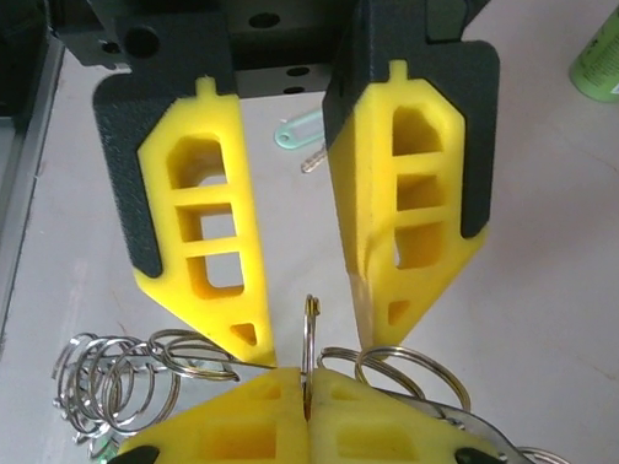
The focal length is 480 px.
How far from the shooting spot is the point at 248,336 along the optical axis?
10.5 centimetres

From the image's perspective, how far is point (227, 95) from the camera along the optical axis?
8.9 cm

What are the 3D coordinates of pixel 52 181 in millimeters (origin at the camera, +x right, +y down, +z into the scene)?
(-167, -33, 308)

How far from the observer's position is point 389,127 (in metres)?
0.095

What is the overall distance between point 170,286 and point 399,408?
5.0 centimetres

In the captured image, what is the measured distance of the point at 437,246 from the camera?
0.105 meters

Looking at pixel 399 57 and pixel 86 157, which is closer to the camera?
pixel 399 57

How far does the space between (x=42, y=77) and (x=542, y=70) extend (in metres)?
0.392

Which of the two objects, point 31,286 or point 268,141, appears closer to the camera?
point 31,286

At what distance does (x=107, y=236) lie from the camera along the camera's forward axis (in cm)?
29.5

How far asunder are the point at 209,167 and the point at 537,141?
0.326 meters

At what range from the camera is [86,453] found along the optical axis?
0.243m

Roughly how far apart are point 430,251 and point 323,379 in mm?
39

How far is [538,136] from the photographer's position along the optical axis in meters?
0.364

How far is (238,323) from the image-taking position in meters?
0.101

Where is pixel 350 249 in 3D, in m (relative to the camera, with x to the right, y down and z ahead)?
(0.010, 0.004, 0.122)

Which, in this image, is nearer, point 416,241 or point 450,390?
point 416,241
